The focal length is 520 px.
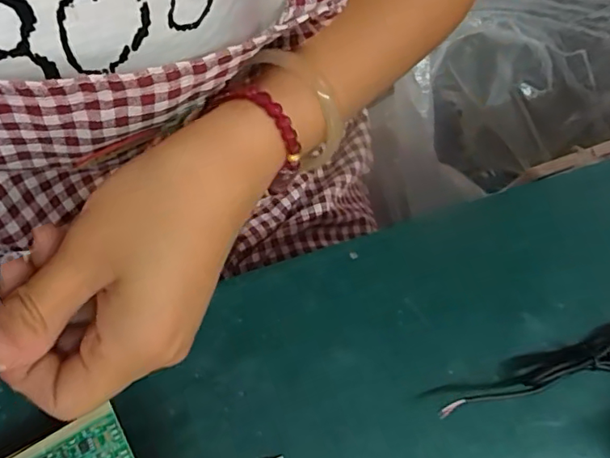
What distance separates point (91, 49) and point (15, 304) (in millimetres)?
92

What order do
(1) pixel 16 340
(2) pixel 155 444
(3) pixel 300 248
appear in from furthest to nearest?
(3) pixel 300 248 → (2) pixel 155 444 → (1) pixel 16 340

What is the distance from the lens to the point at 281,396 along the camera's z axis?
0.914ft

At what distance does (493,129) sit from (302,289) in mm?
579

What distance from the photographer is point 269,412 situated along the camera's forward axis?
0.276 metres

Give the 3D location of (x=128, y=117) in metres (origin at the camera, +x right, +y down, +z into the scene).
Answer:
(-0.069, -0.043, 0.197)

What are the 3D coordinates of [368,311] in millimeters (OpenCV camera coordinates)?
(35, 45, 297)

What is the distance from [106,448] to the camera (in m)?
0.235

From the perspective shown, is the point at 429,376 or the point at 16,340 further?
the point at 429,376

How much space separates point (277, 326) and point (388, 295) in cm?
6.5

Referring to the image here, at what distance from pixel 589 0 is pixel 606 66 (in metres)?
0.104

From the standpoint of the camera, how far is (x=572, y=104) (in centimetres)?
68.5

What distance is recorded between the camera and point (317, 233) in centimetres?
39.2

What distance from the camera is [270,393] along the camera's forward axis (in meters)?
0.278

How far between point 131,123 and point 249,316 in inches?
5.12

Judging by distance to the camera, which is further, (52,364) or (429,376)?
(429,376)

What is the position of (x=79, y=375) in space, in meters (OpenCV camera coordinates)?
(-0.078, 0.050, 0.181)

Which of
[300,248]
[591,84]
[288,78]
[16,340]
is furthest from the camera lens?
[591,84]

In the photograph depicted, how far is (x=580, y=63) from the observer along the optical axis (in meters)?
0.644

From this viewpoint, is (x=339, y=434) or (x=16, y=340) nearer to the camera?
(x=16, y=340)

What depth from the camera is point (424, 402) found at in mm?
290

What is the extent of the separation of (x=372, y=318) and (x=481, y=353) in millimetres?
61

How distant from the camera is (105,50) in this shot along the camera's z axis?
178 millimetres
